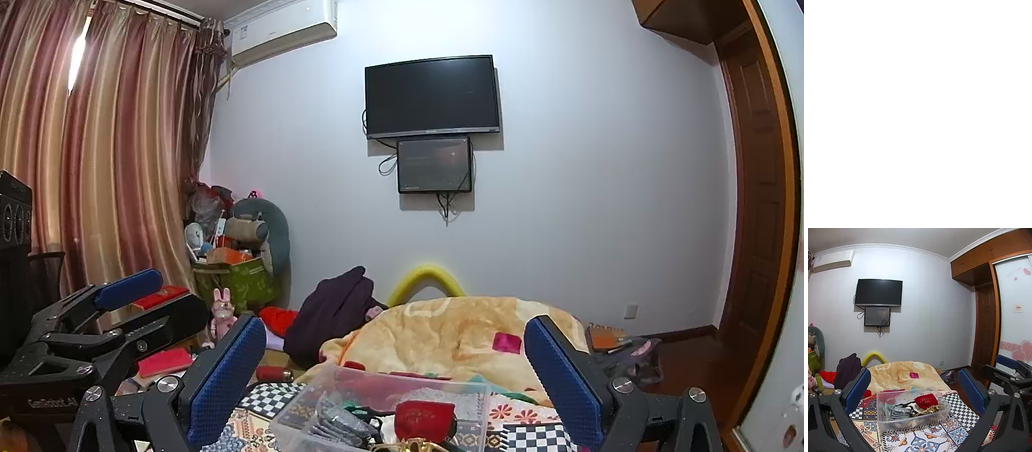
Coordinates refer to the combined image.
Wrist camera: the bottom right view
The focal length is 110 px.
If I'm looking through this camera, how far away is the spot at pixel (927,403) (centimetres)? A rough figure will do.
=> 31 cm.
Please tell me the depth of the gold pouch seen at (932,409) as seen from the camera. (in centimetres) A rough figure will do.
=> 29 cm.
Which is further off, the red pouch seen at (926,401) or the tan blanket seen at (904,374)?
=> The tan blanket.
